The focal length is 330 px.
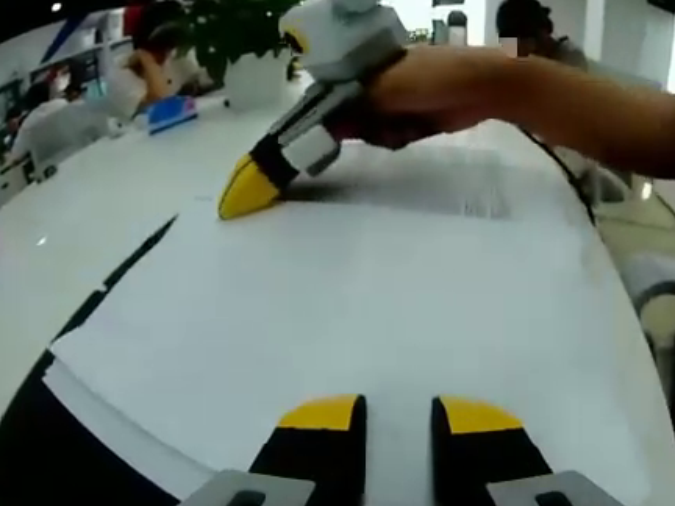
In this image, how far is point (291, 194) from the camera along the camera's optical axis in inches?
10.34

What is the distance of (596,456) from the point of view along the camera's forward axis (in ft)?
0.262

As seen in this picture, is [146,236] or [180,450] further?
[146,236]

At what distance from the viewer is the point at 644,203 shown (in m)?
1.711

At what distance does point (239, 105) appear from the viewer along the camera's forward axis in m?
0.675

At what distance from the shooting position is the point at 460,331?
13.9 centimetres

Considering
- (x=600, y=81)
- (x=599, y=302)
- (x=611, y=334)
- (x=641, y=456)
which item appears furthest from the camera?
(x=600, y=81)

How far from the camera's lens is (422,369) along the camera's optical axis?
127 mm

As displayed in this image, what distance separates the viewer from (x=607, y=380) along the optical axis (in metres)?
0.107

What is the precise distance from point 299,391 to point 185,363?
6.1cm

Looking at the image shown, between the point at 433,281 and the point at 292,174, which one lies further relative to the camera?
the point at 292,174

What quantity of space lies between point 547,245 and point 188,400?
218 mm

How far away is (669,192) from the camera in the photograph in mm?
1601

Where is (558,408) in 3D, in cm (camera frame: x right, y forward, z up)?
(8.5, 9.9, -6.3)

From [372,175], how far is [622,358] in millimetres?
232

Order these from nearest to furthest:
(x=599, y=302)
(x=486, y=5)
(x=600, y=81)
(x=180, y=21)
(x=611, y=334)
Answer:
1. (x=611, y=334)
2. (x=599, y=302)
3. (x=600, y=81)
4. (x=180, y=21)
5. (x=486, y=5)

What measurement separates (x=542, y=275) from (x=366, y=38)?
0.181 metres

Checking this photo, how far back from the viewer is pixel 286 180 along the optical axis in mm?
224

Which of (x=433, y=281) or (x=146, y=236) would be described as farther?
(x=146, y=236)

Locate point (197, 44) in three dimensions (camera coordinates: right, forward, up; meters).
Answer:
(-0.293, 0.514, 0.402)

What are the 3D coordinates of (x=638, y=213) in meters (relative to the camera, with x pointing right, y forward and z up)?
(2.114, 1.618, 0.307)

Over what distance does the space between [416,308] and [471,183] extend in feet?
0.489

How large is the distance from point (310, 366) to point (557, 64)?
271mm
